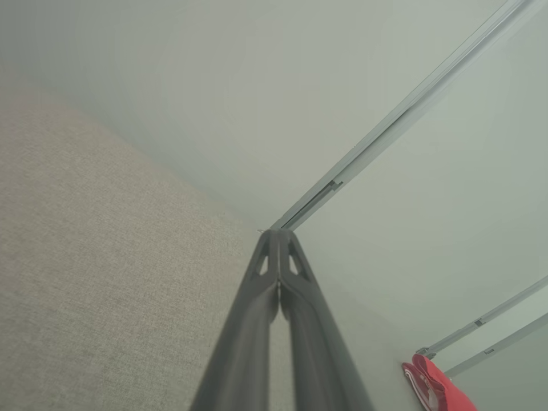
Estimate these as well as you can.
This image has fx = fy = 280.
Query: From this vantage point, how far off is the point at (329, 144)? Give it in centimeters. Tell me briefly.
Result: The depth of the point at (329, 144) is 73.8cm.
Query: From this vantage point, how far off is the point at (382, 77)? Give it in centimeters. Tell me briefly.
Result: The depth of the point at (382, 77) is 67.0cm.
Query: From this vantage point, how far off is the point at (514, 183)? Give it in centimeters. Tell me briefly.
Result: The depth of the point at (514, 183) is 84.3cm.
